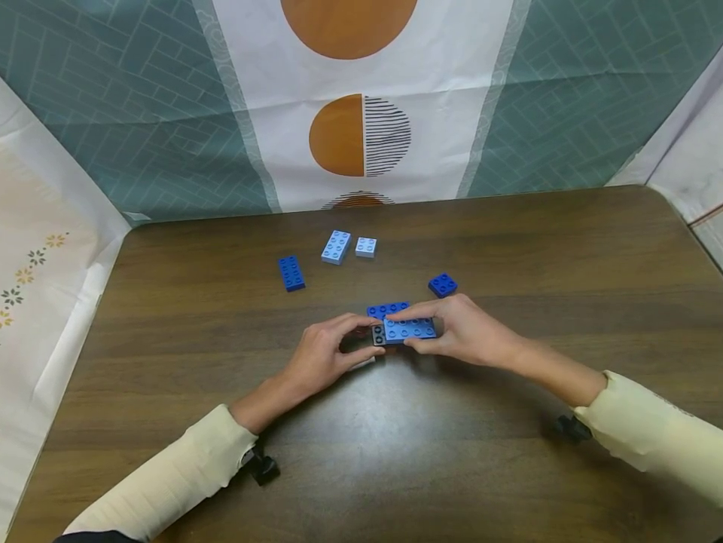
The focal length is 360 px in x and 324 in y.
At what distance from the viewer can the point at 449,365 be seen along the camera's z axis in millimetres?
517

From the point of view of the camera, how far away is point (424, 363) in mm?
519

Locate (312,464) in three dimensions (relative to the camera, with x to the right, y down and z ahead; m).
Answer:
(-0.063, 0.274, 0.451)

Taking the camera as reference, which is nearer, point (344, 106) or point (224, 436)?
point (224, 436)

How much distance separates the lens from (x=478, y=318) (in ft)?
1.318

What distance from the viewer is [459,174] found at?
621mm

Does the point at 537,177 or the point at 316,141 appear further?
the point at 537,177

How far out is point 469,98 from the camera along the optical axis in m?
0.504

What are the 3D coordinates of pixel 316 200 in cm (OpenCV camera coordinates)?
(-8.4, -14.6, 65.7)

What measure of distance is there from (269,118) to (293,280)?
0.271 m

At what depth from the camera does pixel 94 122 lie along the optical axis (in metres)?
0.460

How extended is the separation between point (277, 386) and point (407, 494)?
21.2 cm

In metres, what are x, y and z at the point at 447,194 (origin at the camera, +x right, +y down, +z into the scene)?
(0.157, -0.157, 0.664)

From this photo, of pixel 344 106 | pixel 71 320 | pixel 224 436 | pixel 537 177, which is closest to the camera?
pixel 224 436

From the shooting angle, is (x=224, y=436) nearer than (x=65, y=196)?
Yes

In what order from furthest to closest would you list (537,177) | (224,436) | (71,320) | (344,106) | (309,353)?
(537,177), (71,320), (344,106), (309,353), (224,436)

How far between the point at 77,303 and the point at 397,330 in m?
0.538

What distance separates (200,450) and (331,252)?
0.364 meters

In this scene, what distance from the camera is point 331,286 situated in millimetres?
592

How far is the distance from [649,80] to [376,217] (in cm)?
43.0

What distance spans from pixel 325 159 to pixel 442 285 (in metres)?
0.286

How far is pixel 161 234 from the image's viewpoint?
67.7 centimetres

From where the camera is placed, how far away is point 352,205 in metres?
0.687
